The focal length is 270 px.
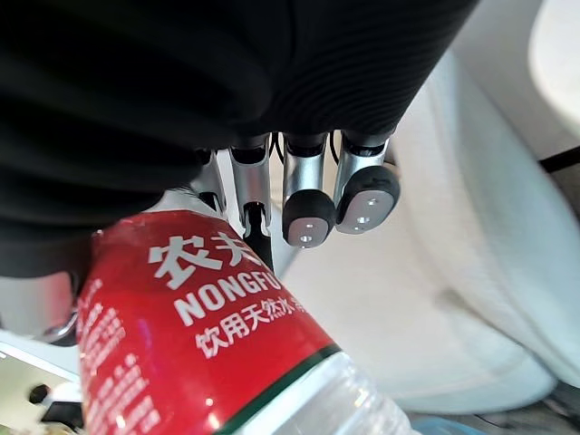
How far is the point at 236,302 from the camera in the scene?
0.211 ft

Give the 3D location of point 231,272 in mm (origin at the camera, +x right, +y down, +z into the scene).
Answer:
(-13, 11, 71)

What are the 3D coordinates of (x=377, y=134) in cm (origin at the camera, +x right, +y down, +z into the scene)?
(2.8, -2.7, 8.0)

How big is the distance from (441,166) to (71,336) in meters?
0.339

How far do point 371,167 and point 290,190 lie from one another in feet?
0.116

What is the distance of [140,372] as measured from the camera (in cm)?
5.6

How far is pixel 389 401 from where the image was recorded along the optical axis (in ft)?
0.215

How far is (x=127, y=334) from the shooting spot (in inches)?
2.38

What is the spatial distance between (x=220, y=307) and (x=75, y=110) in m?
0.045

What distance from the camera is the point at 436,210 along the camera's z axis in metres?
0.281

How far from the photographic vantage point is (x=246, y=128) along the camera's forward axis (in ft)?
0.228

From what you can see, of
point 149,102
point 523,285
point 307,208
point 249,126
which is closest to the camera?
point 149,102

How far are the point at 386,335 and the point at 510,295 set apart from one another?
16.9cm

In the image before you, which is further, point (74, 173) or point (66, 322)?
point (66, 322)

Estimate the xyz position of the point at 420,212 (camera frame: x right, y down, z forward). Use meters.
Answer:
(0.148, -0.017, 0.294)

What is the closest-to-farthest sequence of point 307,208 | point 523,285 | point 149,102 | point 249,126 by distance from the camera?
point 149,102, point 249,126, point 307,208, point 523,285

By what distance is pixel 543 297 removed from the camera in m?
0.327

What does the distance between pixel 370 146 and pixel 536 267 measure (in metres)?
0.387

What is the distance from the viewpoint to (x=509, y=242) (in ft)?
1.058

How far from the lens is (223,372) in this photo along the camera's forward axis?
54 millimetres

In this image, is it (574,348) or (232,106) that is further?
(574,348)

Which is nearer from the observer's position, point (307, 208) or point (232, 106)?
point (232, 106)

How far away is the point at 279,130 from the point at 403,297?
39.6cm
